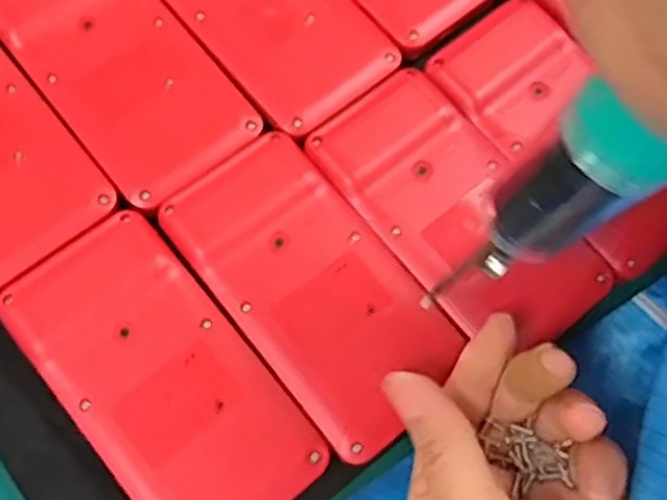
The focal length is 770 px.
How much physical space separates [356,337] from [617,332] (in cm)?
12.9

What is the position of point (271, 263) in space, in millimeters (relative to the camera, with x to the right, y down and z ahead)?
(-23, 5, 285)

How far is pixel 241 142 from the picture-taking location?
0.302 metres

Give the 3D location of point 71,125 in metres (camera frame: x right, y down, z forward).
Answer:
(-0.102, -0.049, 0.298)

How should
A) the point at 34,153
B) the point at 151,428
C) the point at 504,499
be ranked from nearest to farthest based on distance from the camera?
the point at 504,499 < the point at 151,428 < the point at 34,153

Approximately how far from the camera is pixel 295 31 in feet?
1.056

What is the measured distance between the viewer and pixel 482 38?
32.3cm

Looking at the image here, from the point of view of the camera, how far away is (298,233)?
290 millimetres

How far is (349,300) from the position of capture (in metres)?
0.283

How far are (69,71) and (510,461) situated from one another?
0.221m

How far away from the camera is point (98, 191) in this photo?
11.37 inches

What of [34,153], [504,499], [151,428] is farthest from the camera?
[34,153]

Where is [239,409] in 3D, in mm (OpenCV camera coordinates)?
(-32, 55, 266)

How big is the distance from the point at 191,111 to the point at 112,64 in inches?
1.49

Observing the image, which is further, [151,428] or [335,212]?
[335,212]

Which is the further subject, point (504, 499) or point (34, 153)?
point (34, 153)

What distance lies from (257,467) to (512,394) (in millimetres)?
89

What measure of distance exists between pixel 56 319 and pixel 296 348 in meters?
0.085

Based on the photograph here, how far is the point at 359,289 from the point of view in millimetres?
285

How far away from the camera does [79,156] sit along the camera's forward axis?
0.964ft

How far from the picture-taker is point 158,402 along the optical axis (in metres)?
0.264

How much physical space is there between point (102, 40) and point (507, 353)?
0.656ft

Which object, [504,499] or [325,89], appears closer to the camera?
[504,499]
